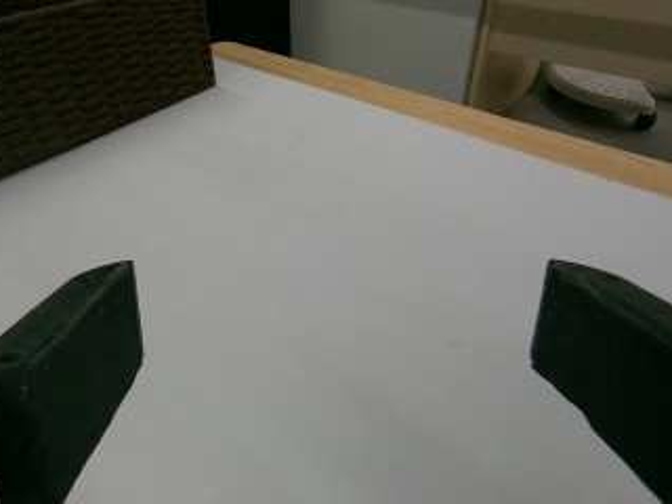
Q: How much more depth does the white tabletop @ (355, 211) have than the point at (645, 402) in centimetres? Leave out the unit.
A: 27.9
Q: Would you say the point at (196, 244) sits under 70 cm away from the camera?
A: yes
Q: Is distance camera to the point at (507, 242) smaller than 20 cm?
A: no
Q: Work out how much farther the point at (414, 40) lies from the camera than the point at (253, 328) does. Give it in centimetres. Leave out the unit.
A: 119.0
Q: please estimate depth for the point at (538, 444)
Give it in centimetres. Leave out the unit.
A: 22.1
